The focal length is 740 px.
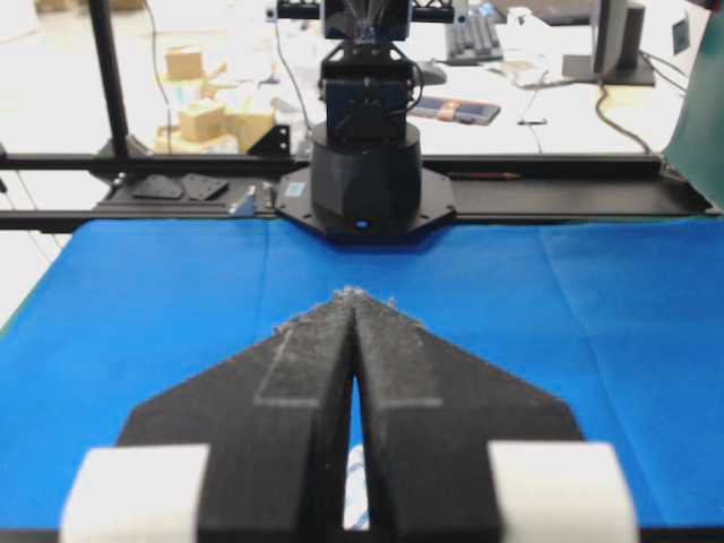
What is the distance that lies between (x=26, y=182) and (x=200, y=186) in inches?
9.82

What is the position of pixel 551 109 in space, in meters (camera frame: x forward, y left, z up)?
(1.331, -0.349, 0.315)

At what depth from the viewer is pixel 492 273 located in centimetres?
73.6

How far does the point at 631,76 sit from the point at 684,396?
111.4 cm

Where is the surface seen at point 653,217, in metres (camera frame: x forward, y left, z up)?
(0.853, -0.342, 0.076)

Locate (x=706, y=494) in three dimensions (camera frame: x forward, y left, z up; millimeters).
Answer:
(487, -231, -141)

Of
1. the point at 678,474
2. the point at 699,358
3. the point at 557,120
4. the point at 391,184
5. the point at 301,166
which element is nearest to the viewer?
the point at 678,474

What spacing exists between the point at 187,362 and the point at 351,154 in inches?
11.58

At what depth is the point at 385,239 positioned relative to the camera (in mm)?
779

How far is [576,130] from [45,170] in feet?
2.72

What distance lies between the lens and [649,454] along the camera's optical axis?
52.0 cm

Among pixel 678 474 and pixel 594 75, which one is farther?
pixel 594 75

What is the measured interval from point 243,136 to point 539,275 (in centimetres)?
200.2

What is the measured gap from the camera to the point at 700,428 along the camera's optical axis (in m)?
0.54

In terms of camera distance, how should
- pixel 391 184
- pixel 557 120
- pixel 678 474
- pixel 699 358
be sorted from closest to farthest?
pixel 678 474, pixel 699 358, pixel 391 184, pixel 557 120

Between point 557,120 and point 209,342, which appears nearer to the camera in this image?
point 209,342

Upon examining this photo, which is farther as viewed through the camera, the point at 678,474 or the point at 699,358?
the point at 699,358

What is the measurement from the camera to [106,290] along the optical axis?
0.70 metres

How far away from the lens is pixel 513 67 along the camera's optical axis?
1.57 m

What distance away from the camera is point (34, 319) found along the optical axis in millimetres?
661

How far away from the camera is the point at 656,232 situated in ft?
2.65

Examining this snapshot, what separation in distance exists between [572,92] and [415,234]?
785 millimetres

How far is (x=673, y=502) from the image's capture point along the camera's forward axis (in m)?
0.48
